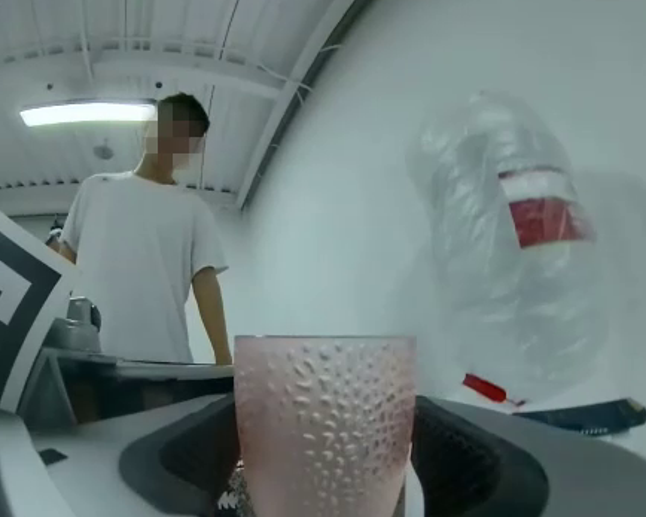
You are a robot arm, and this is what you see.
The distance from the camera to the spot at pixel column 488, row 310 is 24cm.
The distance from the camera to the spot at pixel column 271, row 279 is 192cm.
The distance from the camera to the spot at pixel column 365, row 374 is 6cm.
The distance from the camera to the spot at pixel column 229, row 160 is 245cm.
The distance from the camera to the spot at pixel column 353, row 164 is 103cm.
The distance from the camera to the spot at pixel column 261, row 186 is 254cm.
